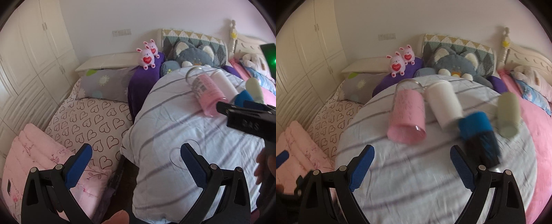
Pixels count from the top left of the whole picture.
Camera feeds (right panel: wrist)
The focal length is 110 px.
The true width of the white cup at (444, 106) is 0.06 m.
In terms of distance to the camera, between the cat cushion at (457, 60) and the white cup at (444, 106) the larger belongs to the cat cushion.
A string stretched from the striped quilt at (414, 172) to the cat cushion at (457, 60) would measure 0.79 m.
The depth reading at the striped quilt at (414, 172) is 0.16 m.
